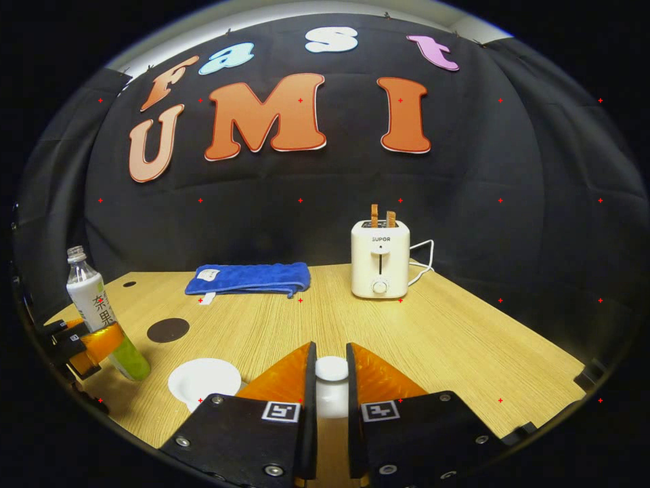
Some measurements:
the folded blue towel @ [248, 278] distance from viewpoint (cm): 53.6
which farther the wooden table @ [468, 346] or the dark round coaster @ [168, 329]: dark round coaster
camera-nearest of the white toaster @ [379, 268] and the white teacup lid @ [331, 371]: white teacup lid
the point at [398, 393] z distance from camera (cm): 7.3
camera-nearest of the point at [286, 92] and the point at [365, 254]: point at [365, 254]
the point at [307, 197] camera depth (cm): 62.9
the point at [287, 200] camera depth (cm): 63.0
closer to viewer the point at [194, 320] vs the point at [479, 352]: point at [479, 352]
